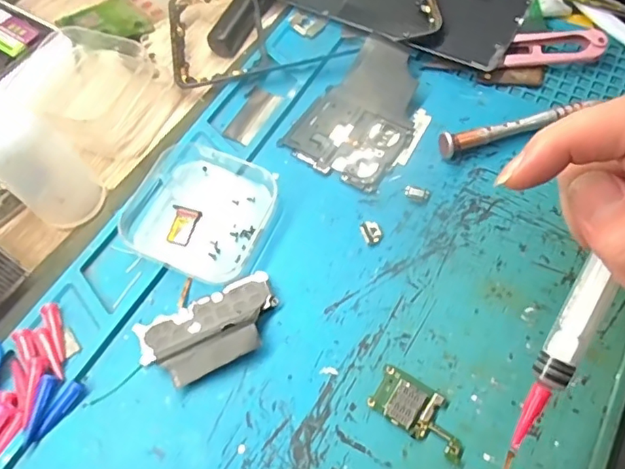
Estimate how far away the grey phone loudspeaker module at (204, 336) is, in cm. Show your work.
Edge pixels: (139, 362), (277, 302)
Physical size ≈ 6.7 cm
Size in the image = √((277 − 139)² + (362 − 302)²) = 150 px
Focal length ≈ 530 px
Distance from the camera = focal length × physical size ÷ size in the image = 530 × 6.7 ÷ 150 = 23.7 cm
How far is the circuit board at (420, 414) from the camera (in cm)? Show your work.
Edge pixels: (369, 396), (463, 453)
Physical size ≈ 4.5 cm
Size in the image = √((463 − 369)² + (453 − 396)²) = 110 px
Distance from the camera = focal length × physical size ÷ size in the image = 530 × 4.5 ÷ 110 = 21.7 cm
